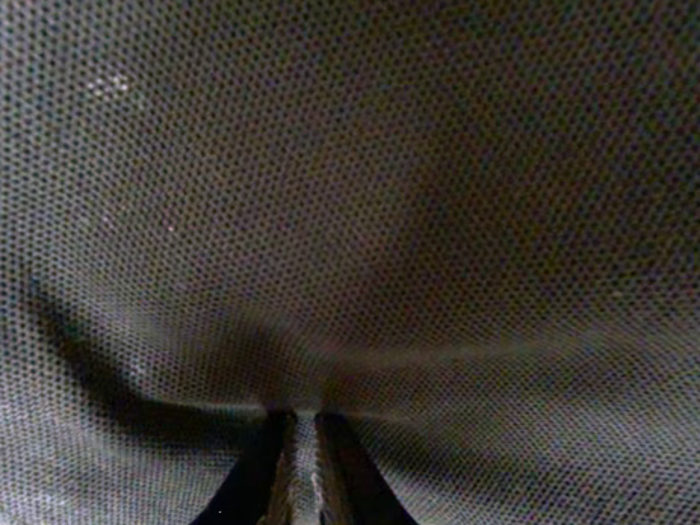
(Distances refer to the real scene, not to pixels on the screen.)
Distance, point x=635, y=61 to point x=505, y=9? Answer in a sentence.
My estimate is 0.019 m.
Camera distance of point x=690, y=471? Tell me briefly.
Somewhere near 0.091 m.
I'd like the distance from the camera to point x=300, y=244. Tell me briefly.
Maybe 0.077 m.
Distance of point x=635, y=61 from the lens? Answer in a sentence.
The depth is 0.070 m.
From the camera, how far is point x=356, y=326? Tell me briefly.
Approximately 0.084 m.
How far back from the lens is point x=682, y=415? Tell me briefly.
Somewhere near 0.087 m.
